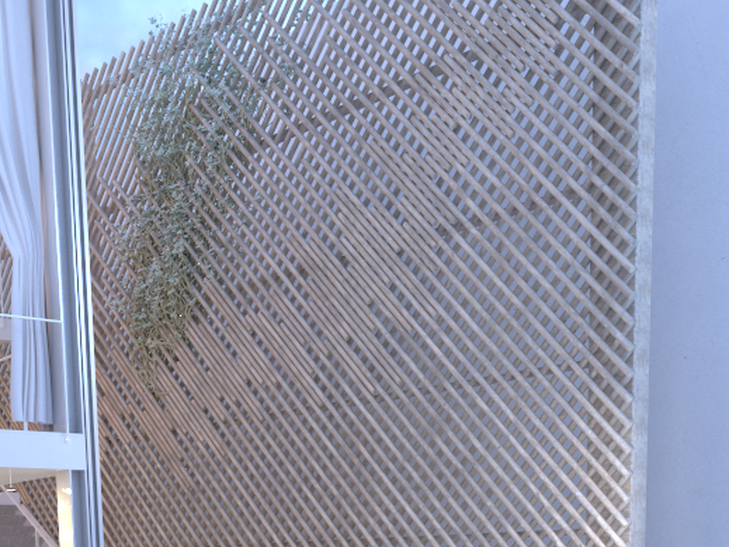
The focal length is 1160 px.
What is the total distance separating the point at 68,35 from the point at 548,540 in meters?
3.66

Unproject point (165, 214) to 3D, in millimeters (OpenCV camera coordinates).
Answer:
(-1294, -345, 8228)

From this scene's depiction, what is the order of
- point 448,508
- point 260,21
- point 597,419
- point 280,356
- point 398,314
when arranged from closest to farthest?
point 597,419 < point 448,508 < point 398,314 < point 280,356 < point 260,21

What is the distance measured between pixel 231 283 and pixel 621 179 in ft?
9.06

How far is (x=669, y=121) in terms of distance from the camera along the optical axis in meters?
6.92

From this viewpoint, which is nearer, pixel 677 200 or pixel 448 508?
pixel 448 508

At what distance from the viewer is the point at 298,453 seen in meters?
7.10

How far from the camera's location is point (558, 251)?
5.93 meters

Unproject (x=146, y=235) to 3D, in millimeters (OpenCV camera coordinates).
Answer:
(-1409, -220, 8157)

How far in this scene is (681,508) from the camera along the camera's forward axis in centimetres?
635

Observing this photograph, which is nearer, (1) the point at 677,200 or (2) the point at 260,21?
(1) the point at 677,200

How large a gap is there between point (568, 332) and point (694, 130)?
1.53 metres

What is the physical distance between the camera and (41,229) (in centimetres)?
579

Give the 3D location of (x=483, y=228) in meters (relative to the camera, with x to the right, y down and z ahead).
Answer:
(0.60, -0.19, 6.37)

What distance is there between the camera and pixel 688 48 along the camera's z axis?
6909 mm

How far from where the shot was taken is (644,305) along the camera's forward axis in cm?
573

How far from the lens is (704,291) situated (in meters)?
6.52

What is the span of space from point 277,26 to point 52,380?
110 inches

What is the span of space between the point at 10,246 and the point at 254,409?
2.11 meters

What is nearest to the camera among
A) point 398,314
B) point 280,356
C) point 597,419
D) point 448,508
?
point 597,419

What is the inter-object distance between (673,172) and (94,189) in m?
4.11

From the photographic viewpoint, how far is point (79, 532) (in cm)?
549

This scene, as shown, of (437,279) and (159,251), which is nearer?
(437,279)
